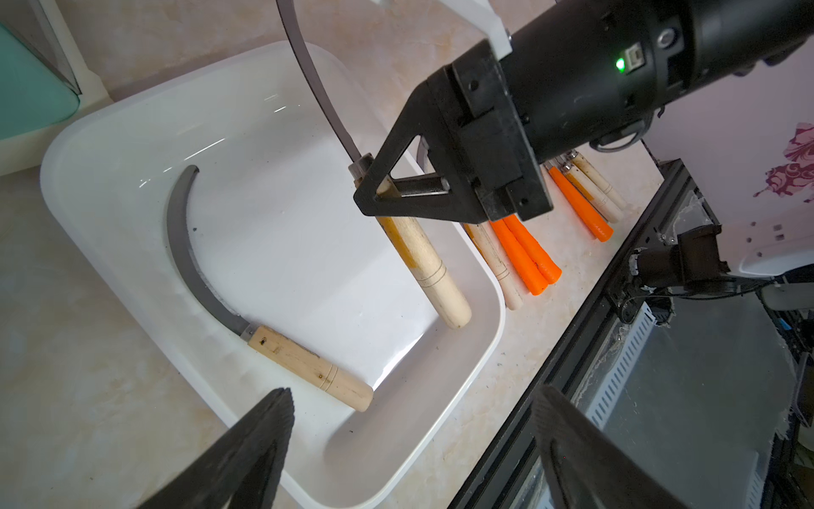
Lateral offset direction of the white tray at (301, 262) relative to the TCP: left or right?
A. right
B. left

B

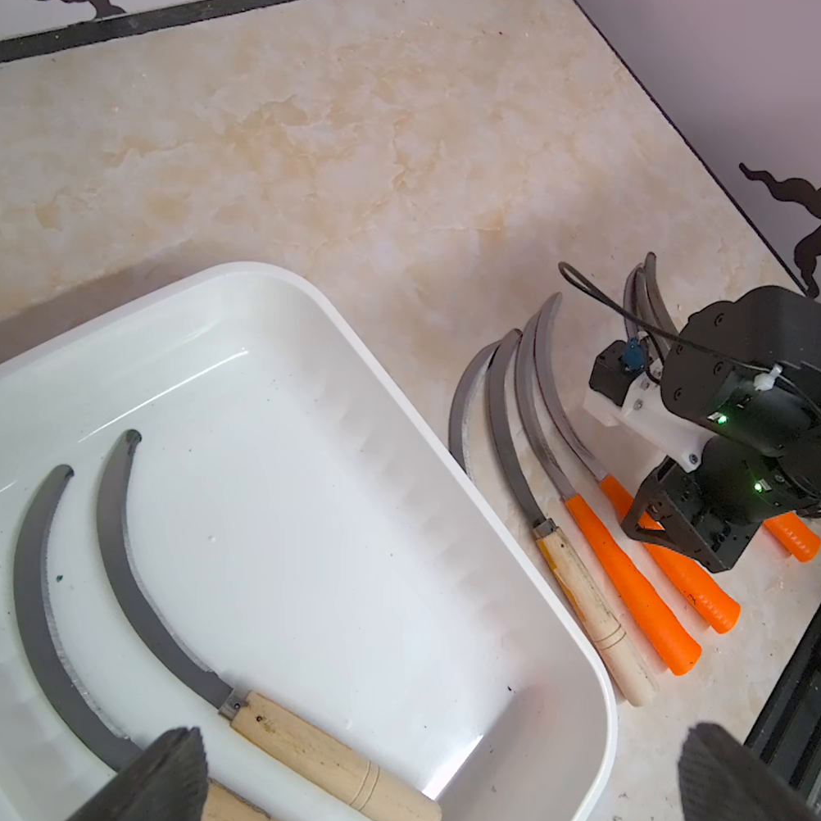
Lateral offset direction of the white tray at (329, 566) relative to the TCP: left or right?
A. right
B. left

B

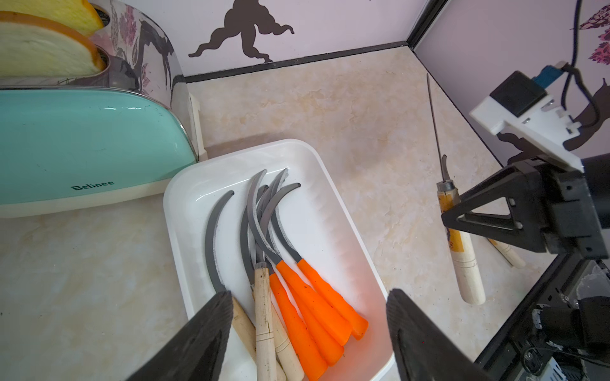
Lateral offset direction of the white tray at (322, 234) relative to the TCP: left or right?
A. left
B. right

B

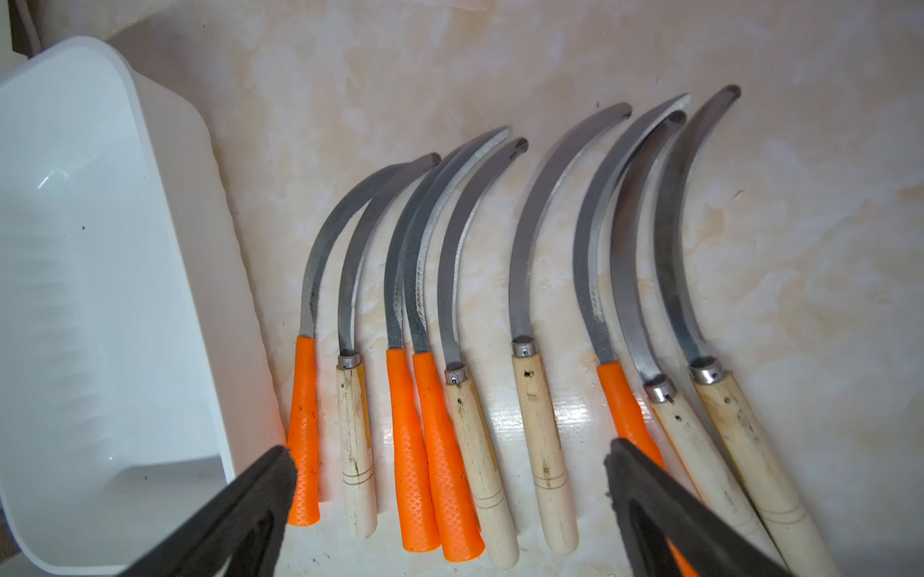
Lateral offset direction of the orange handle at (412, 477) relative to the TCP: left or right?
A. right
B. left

B

